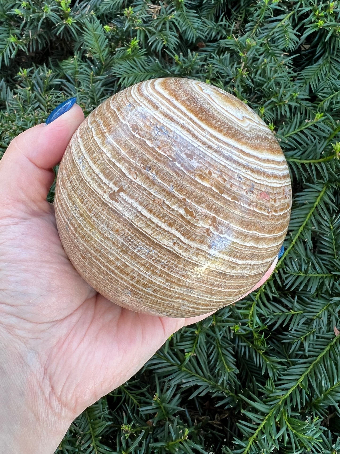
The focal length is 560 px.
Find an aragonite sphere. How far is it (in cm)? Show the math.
Position in the image: (173, 197)
Opposite edges: (137, 310), (209, 85)
Span in pixels = sqrt((209 - 137)^2 + (310 - 85)^2) = 236 px
Physical span ≈ 10.8 cm
Distance from the camera = focal length * physical span / span in pixels = 560 * 10.8 / 236 = 25.6 cm
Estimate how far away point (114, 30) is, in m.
0.356
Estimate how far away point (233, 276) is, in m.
0.261
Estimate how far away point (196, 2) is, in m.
0.363
